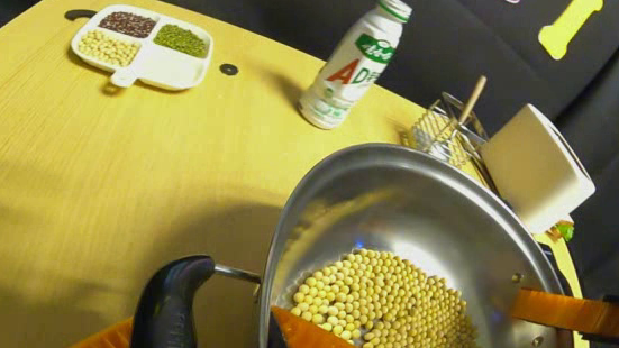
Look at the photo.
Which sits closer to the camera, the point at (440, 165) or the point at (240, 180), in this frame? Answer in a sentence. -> The point at (440, 165) and the point at (240, 180) differ in depth, and the closer of them is the point at (440, 165).
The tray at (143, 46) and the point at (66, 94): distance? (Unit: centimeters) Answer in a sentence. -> The point at (66, 94) lies at a distance from the tray at (143, 46) of about 12.4 centimetres.
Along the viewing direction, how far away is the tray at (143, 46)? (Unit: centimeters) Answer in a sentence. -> The depth of the tray at (143, 46) is 36.1 centimetres.
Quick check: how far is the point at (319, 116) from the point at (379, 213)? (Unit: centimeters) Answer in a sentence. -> The real-world distance between the point at (319, 116) and the point at (379, 213) is approximately 22.9 centimetres.
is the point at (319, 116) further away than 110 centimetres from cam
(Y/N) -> N
